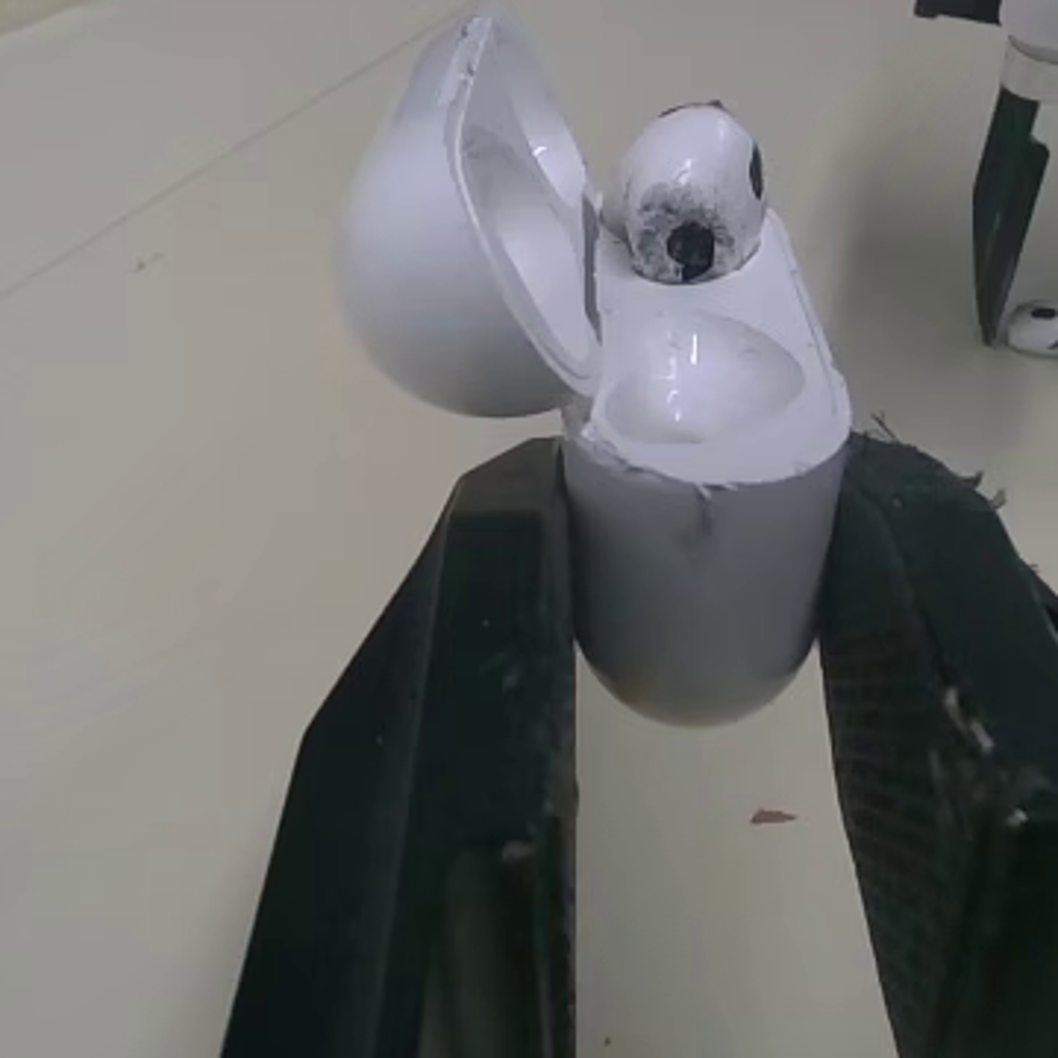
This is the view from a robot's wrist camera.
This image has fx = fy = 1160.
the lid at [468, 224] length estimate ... 30 mm
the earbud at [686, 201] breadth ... 12 mm
